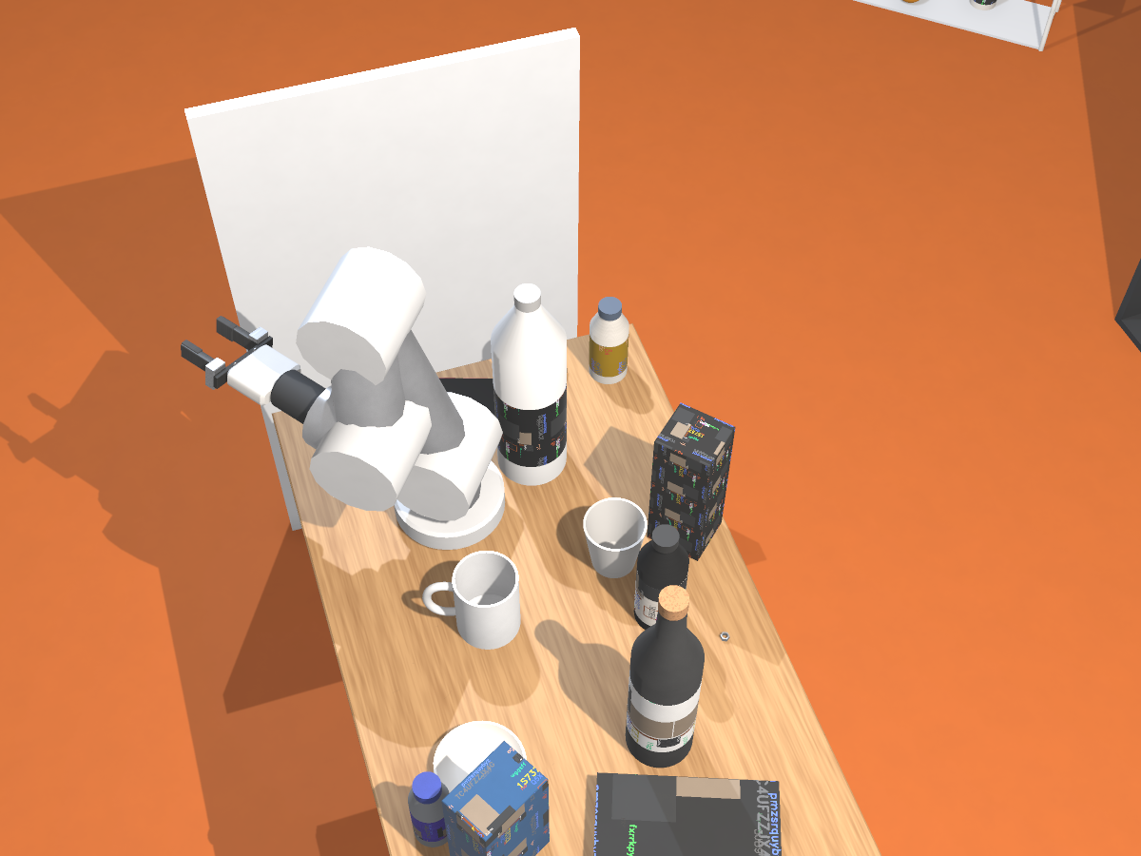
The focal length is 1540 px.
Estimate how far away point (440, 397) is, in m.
1.751
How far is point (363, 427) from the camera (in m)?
1.684
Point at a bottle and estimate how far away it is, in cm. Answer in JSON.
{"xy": [428, 809], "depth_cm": 158.3}
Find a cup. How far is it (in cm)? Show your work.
Location: (614, 533)
Opposite edges: (608, 498), (627, 573)
Size in the image = √((627 - 608)² + (573 - 498)²) = 77 px
True size ≈ 9.2 cm
Depth = focal length × true size / size in the image = 1540 × 9.2 / 77 = 184.0 cm
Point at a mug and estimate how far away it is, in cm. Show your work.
Location: (482, 588)
Opposite edges: (455, 570), (516, 632)
Size in the image = √((516 - 455)² + (632 - 570)²) = 87 px
True size ≈ 10.2 cm
Depth = focal length × true size / size in the image = 1540 × 10.2 / 87 = 180.6 cm
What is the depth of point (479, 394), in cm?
201.5
